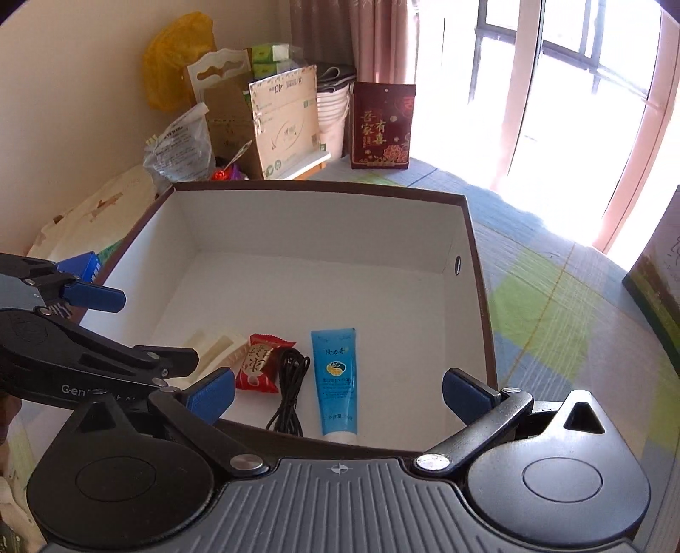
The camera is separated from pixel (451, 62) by 47.5 inches.
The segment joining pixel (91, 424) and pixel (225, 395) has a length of 2.3 inches.
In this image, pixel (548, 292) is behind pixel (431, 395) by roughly 3.0 inches.
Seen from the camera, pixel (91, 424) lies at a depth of 2.5 inches.
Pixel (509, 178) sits 55.1 inches from the camera.
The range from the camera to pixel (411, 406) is 11.1 inches.
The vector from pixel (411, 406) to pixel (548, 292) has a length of 10.0 inches.
